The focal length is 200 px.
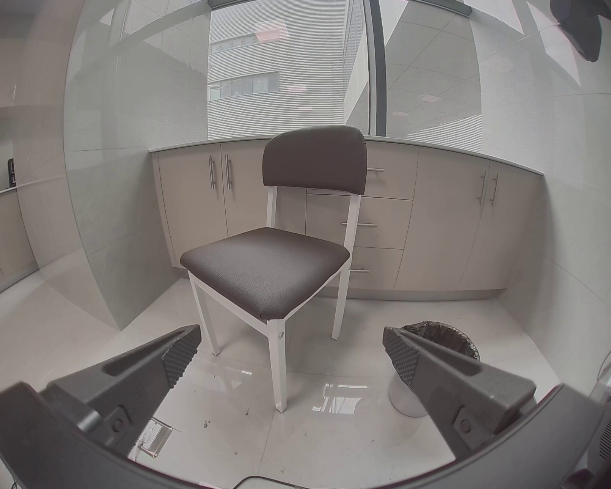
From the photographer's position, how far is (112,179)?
55.7 cm

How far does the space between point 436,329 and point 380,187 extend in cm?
55.3

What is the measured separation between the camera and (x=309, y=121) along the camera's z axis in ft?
3.58

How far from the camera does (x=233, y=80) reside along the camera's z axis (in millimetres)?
1004

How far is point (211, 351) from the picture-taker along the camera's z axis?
2.250ft

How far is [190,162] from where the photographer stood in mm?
757

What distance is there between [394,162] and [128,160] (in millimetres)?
1139

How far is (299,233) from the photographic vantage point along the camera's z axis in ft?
2.85

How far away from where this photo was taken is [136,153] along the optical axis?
652 mm

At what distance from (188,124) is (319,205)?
97.3cm

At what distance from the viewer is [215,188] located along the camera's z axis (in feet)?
2.65

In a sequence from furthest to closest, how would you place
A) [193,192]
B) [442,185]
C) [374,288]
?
1. [374,288]
2. [193,192]
3. [442,185]

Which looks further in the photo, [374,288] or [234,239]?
[374,288]

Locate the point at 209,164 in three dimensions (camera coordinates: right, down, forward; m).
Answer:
(-0.418, -0.352, 0.756)

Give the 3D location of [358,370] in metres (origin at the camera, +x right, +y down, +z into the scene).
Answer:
(0.203, 0.470, 0.657)

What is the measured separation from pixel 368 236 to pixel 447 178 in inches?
16.82

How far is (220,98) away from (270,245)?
1.21 metres

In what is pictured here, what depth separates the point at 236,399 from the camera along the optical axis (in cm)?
52.5

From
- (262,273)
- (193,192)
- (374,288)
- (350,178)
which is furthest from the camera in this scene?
(374,288)

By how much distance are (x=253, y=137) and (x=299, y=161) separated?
262mm

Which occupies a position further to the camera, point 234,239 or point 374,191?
point 374,191

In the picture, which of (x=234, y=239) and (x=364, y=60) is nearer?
(x=234, y=239)

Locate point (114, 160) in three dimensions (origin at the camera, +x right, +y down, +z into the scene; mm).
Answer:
(-790, -343, 545)
